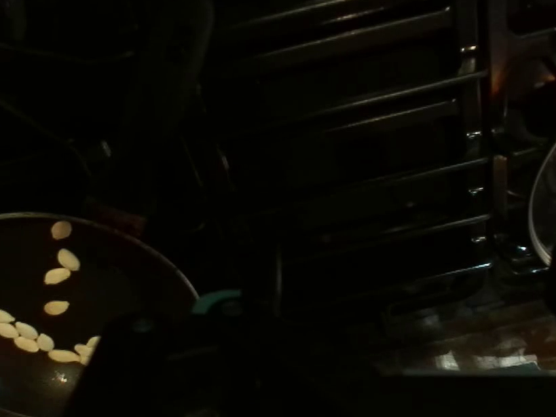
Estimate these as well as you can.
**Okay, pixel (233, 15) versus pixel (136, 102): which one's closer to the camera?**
pixel (136, 102)

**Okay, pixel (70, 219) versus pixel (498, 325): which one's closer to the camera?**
pixel (70, 219)

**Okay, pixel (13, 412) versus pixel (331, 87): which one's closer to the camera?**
pixel (331, 87)

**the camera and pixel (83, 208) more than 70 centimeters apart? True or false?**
False.

